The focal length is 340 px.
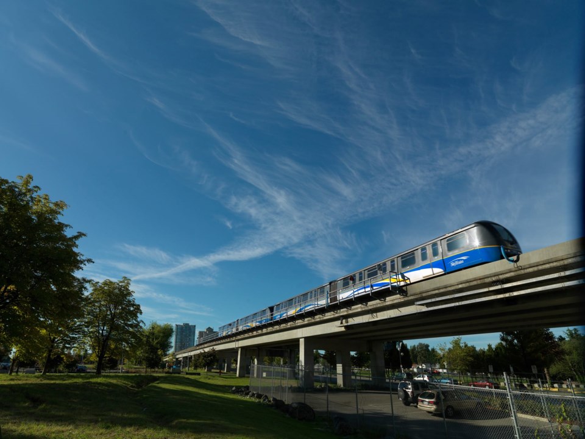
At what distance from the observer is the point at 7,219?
765 inches

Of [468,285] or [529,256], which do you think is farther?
[468,285]

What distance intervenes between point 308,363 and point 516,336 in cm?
2568

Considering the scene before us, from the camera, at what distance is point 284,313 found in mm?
38312

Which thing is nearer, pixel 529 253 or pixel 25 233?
pixel 529 253

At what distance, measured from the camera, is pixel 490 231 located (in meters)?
18.0

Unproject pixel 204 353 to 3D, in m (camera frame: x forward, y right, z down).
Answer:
(61.28, -15.75, 24.03)

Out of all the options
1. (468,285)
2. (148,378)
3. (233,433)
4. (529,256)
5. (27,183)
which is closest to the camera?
(233,433)

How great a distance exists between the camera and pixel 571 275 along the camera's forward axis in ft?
43.9

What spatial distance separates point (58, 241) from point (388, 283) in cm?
2107

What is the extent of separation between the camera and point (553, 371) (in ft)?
127

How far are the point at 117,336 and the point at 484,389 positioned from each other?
37.9 m

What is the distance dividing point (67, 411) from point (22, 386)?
6.62 metres

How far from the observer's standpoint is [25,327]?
19.2m

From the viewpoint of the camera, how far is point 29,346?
21438mm

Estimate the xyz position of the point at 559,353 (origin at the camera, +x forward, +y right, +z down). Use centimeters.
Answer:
(3894, 3036, 1520)

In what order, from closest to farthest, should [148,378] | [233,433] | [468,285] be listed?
1. [233,433]
2. [468,285]
3. [148,378]

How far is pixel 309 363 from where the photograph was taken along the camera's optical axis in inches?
1446

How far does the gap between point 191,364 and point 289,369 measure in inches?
2638

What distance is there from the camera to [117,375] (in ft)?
123

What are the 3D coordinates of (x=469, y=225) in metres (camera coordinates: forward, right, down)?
(18.92, 9.78, 0.35)

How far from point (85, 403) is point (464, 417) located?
56.7 ft

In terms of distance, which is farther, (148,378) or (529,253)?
(148,378)
